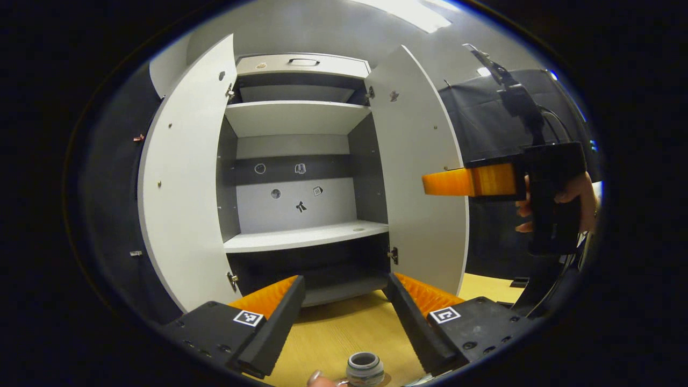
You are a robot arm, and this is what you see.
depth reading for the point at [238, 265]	42.1 cm
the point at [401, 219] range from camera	44.5 cm
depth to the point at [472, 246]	84.4 cm
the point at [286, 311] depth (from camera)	8.7 cm
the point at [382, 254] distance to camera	55.1 cm
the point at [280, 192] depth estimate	64.2 cm
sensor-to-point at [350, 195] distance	75.5 cm
